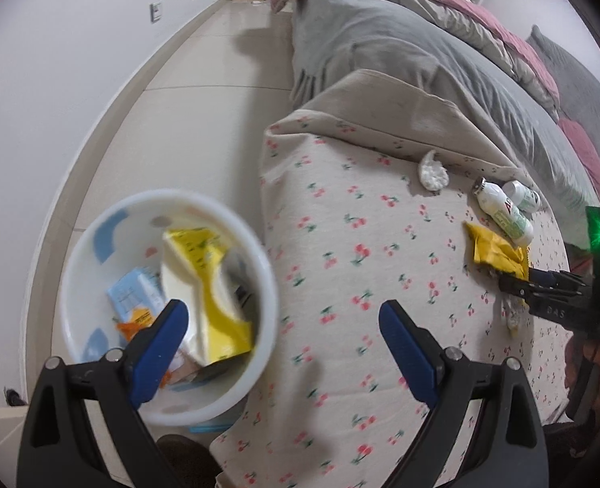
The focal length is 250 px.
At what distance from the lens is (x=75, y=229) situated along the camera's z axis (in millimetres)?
418

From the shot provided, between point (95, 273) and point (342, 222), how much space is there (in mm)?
226

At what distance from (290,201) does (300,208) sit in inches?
0.49

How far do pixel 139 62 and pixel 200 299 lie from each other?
902 mm

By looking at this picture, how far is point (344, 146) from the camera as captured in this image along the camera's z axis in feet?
0.723

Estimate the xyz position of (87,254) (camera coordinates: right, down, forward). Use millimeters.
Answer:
(-182, 11, 154)

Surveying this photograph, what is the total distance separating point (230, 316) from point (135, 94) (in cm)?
86.5

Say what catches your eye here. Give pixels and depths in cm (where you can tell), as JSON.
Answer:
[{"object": "white trash bin", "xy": [92, 304], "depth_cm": 16.1}, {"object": "tiled floor", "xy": [197, 116], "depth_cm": 61.9}, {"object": "grey blanket", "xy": [393, 48], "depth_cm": 15.6}, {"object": "white wall", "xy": [32, 103]}]

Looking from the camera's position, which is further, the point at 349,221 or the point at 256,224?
the point at 256,224

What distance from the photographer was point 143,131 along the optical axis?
1.851 feet

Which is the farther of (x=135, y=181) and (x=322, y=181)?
(x=135, y=181)

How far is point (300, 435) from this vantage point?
127mm

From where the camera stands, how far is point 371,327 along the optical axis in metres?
0.165

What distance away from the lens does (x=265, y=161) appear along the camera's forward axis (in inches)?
9.85

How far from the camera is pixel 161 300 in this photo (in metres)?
0.202

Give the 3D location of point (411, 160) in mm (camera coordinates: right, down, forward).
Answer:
(121, -87, 236)

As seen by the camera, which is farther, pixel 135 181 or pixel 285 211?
pixel 135 181

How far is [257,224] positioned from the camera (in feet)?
1.720
